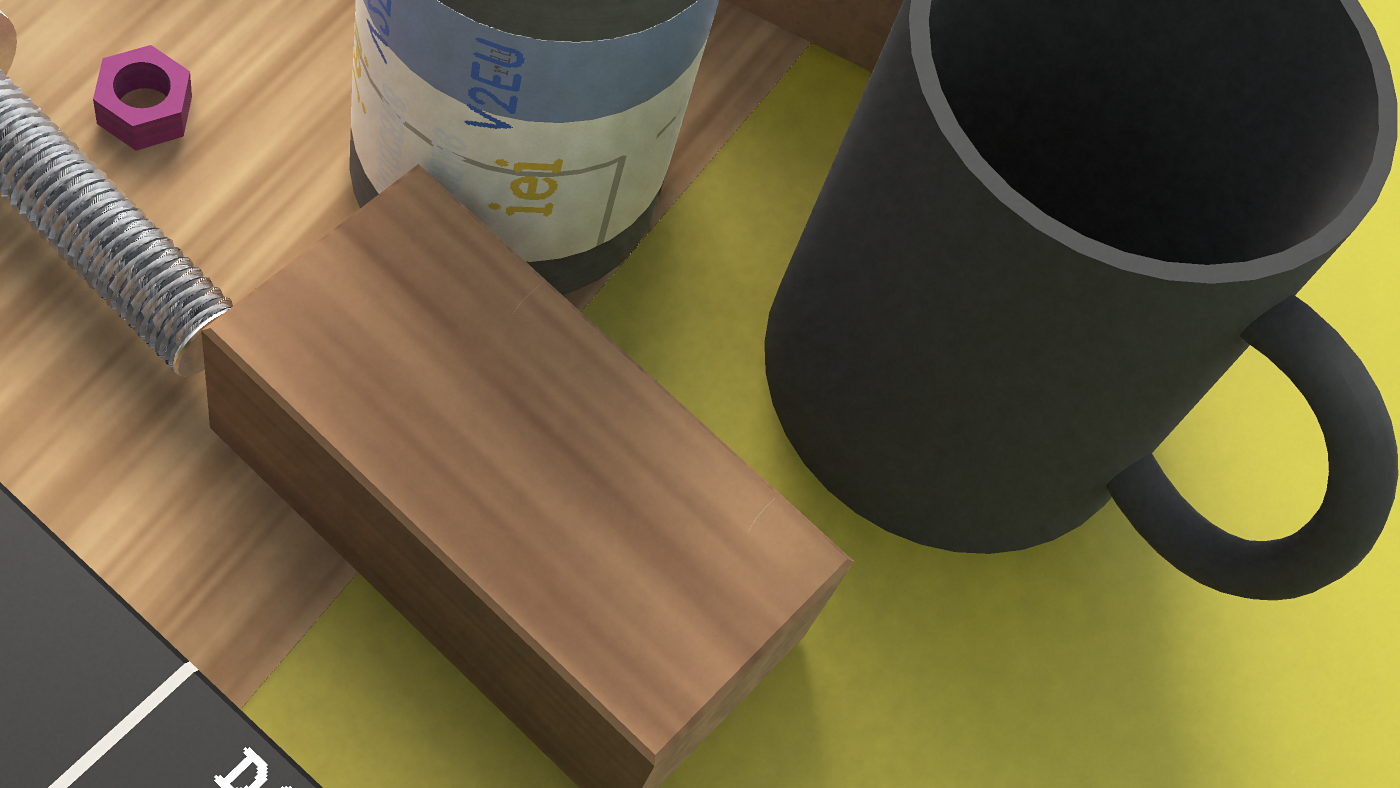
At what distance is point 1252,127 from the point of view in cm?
33.6

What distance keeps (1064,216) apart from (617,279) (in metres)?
0.088

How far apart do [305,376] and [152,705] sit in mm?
81

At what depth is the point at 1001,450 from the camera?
1.083ft

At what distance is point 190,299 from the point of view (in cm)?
33.8

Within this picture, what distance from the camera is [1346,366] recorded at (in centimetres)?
29.3

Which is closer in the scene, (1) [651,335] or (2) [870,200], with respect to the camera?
(2) [870,200]

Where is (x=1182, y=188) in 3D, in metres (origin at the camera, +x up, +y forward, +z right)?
(0.037, 0.360, 0.087)

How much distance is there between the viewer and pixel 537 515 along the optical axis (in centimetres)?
31.4

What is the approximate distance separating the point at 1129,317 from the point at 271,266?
0.534ft

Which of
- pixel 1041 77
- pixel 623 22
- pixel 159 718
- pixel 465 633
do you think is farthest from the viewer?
pixel 1041 77

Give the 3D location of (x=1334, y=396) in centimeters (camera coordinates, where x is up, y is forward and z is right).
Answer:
(0.0, 29.3, 9.3)

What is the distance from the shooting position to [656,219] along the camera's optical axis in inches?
15.27

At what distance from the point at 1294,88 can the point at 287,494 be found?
0.181m

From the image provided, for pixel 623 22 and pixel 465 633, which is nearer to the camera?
pixel 623 22

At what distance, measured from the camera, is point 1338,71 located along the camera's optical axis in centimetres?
31.2

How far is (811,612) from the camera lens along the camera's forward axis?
32.7 cm
